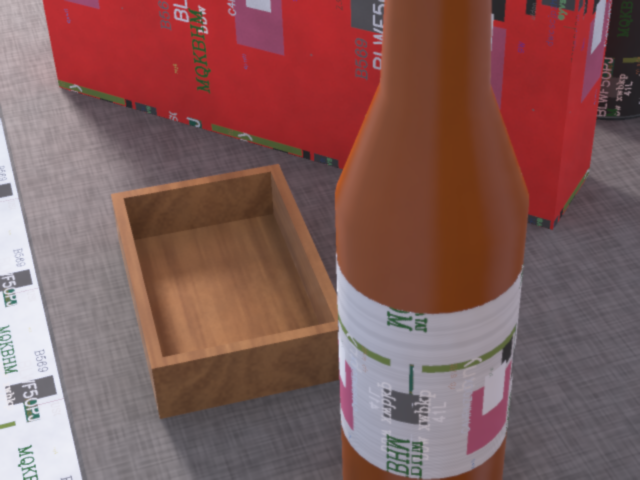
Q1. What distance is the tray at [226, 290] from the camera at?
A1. The depth of the tray at [226, 290] is 21.3 in.

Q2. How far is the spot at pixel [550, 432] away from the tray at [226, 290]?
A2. Measured point to point, the spot at pixel [550, 432] and the tray at [226, 290] are 6.4 in apart.

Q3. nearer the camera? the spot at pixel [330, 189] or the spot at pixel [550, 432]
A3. Depth-wise, of the spot at pixel [330, 189] and the spot at pixel [550, 432], the nearer is the spot at pixel [550, 432].

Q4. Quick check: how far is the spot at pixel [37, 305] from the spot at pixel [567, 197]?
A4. From the spot at pixel [37, 305] to the spot at pixel [567, 197] it is 45.2 in.

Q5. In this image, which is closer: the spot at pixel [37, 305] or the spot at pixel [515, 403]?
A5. Checking the spot at pixel [37, 305] against the spot at pixel [515, 403], the one with less depth is the spot at pixel [515, 403].

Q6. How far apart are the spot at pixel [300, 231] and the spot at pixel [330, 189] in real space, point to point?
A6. distance from the spot at pixel [300, 231] to the spot at pixel [330, 189] is roughly 3.1 in

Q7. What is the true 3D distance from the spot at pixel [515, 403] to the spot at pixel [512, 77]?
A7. From the spot at pixel [515, 403] to the spot at pixel [512, 77] it is 5.9 in.

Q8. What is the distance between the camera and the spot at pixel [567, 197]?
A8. The range from the camera to the spot at pixel [567, 197] is 22.9 in.

